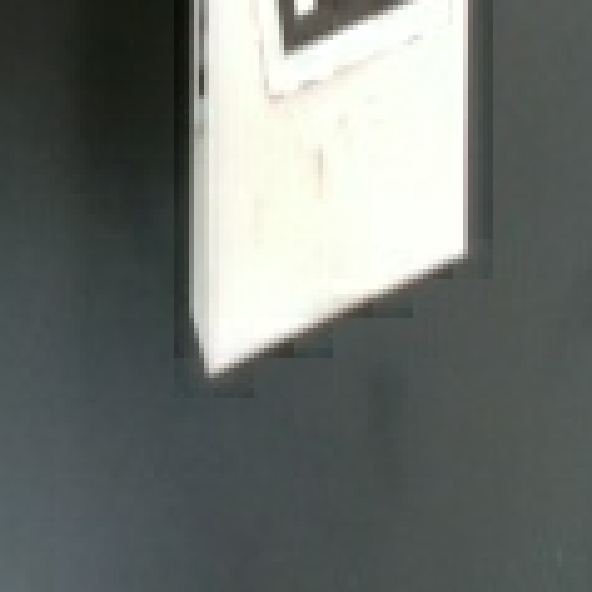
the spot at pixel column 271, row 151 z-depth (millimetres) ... 101
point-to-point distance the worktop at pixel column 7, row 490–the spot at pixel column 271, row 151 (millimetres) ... 62
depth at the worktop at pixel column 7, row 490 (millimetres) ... 131
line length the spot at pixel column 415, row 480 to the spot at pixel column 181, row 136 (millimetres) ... 54
